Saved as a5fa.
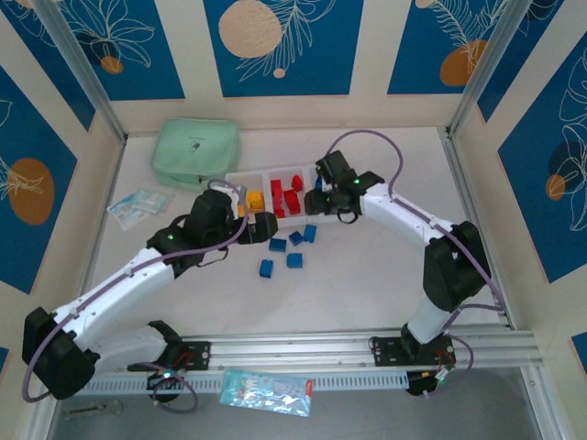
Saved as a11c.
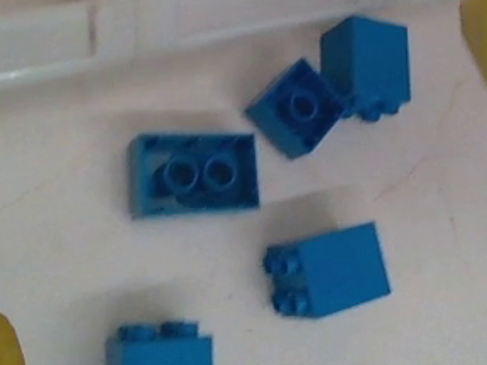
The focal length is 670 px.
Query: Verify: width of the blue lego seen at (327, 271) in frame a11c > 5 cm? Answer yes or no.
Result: no
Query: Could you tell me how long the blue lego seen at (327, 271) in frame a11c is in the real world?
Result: Roughly 5.0 cm.
